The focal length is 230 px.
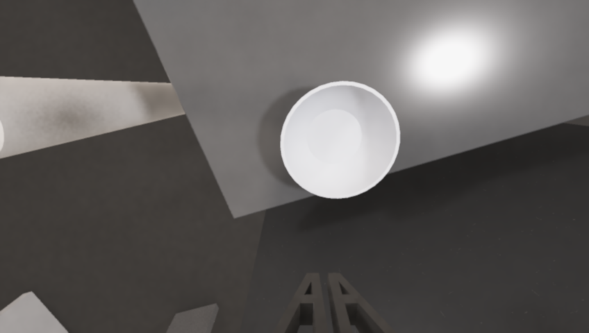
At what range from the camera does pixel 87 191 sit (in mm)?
980

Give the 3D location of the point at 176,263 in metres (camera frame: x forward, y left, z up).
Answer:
(1.103, 0.562, -0.460)

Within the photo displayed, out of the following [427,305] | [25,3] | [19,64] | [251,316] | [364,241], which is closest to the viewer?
[427,305]

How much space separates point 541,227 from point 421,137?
158mm

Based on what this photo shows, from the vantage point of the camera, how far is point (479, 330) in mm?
184

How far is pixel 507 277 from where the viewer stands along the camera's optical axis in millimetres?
215

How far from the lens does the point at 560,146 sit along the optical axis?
1.238ft

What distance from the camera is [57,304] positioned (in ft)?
3.870

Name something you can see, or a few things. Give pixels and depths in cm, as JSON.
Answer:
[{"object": "bowl", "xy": [339, 139], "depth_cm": 26.0}]

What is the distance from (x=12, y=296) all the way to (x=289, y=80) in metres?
1.833

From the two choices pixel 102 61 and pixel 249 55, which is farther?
pixel 102 61

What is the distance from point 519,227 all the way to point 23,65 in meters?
1.400

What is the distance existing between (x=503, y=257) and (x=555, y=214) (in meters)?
0.096

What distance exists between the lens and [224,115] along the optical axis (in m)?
0.254

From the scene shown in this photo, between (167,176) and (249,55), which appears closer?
(249,55)

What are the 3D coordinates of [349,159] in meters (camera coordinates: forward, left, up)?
(0.266, -0.063, 0.008)

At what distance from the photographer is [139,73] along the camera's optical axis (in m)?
0.834

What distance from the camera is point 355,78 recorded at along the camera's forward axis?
243 mm
